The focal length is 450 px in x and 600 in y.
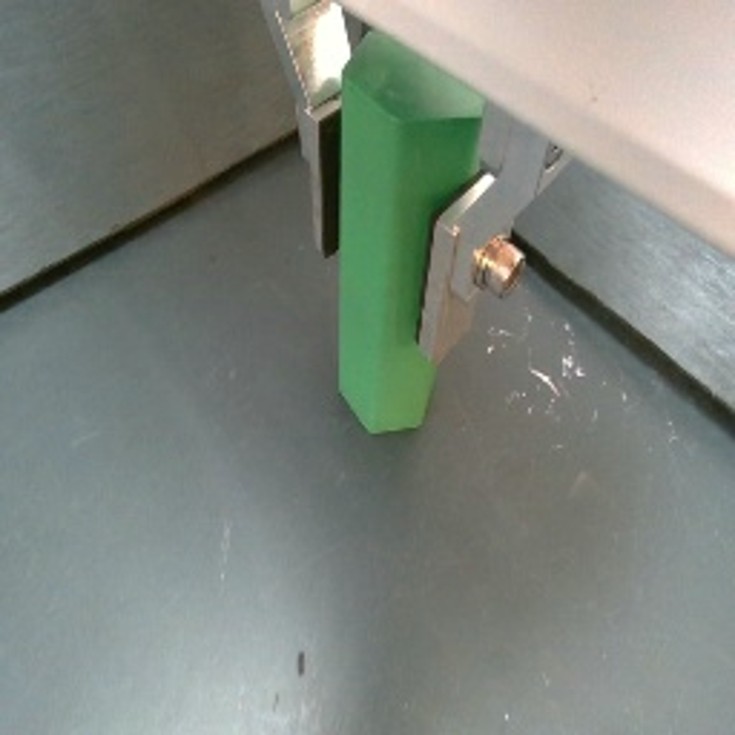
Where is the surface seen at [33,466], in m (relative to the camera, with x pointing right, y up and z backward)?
(-0.122, -0.027, -0.167)

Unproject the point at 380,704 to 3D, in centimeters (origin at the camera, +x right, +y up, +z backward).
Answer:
(0.7, -7.6, -13.6)

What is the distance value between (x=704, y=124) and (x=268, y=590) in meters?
0.143

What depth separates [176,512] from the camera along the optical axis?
161 mm

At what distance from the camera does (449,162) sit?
0.118m

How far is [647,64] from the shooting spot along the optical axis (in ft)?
0.192

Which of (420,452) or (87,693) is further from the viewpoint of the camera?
(420,452)

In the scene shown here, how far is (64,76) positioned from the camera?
0.203 m

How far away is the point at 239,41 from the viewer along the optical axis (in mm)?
244

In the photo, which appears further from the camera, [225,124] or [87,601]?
[225,124]

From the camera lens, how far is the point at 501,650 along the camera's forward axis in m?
0.144

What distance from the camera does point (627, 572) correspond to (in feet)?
0.517

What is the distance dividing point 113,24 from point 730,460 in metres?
0.309

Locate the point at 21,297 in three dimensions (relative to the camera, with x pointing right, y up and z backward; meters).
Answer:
(-0.156, 0.026, -0.206)

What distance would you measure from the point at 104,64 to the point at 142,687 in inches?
8.02

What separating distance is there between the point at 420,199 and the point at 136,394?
5.18 inches

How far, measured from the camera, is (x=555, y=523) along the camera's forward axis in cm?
16.5

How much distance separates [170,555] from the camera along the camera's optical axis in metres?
0.154

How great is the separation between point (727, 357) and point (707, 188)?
0.542 feet

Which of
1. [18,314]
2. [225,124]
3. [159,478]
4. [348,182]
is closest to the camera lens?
[348,182]

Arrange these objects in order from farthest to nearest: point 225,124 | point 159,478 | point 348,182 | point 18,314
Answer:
point 225,124 > point 18,314 > point 159,478 > point 348,182

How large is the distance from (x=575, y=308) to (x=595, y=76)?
0.568 ft
